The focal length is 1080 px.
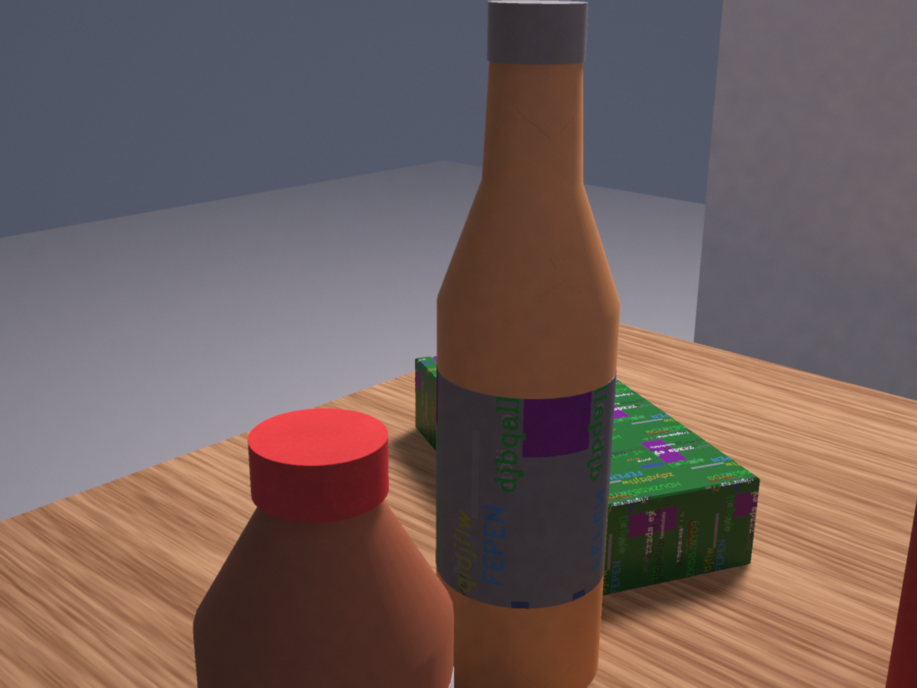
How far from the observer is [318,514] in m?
0.221

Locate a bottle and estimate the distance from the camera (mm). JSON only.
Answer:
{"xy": [527, 374], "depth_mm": 330}

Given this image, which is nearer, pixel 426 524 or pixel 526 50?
pixel 526 50

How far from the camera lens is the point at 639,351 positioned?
2.356ft

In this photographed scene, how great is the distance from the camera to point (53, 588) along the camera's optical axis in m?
0.439

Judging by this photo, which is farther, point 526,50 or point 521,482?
point 521,482

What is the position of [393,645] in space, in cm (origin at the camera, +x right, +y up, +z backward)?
(-1.4, -6.3, -22.5)

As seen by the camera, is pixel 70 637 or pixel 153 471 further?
pixel 153 471

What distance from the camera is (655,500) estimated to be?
43.1 centimetres

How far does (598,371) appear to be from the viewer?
1.114ft

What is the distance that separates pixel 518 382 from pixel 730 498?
157mm

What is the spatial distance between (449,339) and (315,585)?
5.21 inches

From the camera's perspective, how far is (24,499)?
93.81 inches

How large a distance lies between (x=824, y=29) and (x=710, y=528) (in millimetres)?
522

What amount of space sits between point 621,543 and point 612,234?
4458 millimetres

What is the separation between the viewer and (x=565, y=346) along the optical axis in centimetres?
32.9

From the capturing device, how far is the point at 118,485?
0.527 meters

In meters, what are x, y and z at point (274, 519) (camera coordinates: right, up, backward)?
(-0.039, -0.037, -0.227)
